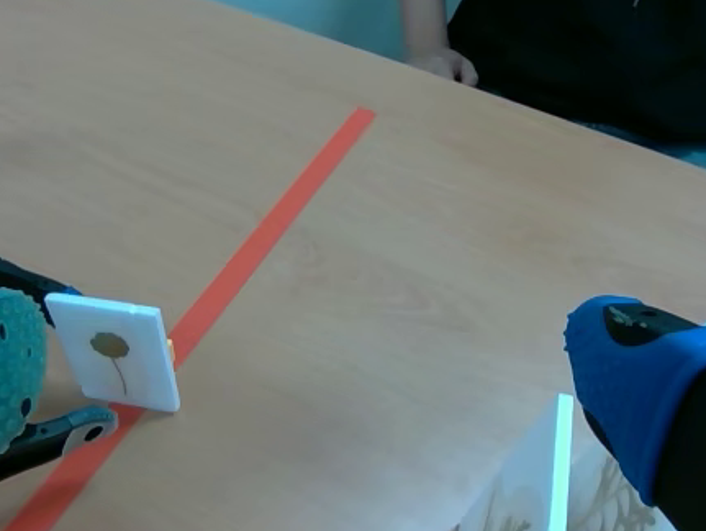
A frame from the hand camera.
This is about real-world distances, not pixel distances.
Between the point at [261, 107] and the point at [490, 15], the distance is 42.1 cm.
The point at [490, 15] lies at roughly 85.2 cm from the camera.
The depth of the point at [28, 95] is 55.6 cm.
Of the point at [261, 107] and the point at [680, 402], the camera is farther from the point at [261, 107].
